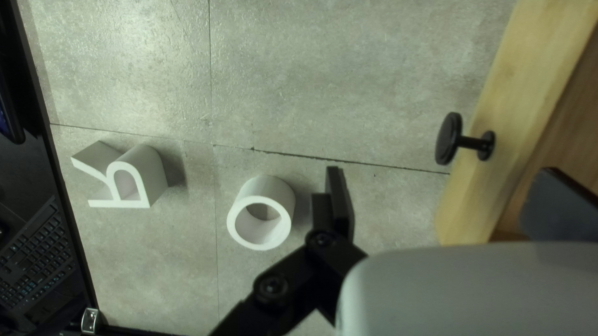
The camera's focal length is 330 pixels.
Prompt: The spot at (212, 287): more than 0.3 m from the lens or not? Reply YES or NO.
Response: YES.

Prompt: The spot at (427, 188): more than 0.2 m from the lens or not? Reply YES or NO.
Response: YES.

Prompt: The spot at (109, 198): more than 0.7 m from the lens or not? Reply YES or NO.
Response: NO.

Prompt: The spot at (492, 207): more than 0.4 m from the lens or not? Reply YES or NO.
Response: NO.

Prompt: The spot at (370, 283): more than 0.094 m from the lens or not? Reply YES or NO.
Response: NO.

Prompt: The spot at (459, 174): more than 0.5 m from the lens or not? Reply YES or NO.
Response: NO.

